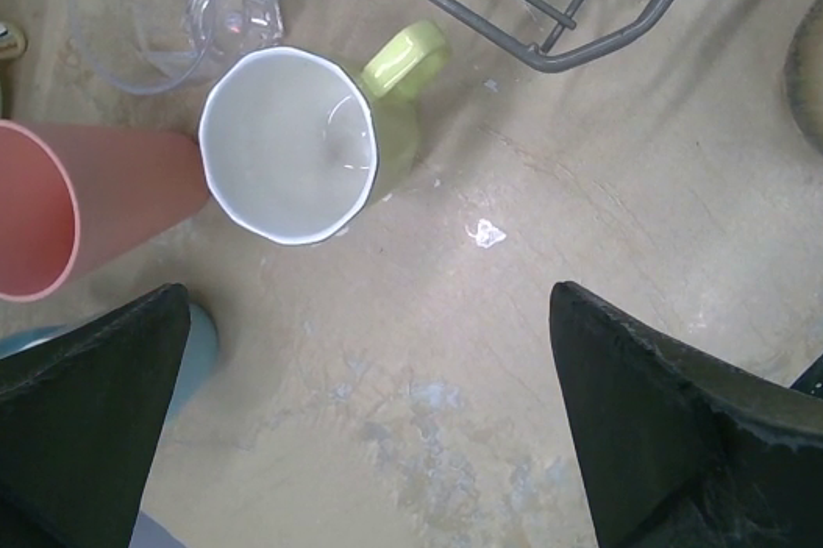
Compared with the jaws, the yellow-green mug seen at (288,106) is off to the left.
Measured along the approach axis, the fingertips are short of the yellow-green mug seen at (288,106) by 16 centimetres.
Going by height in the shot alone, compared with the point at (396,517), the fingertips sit higher.
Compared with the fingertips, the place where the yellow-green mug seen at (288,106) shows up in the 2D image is higher.
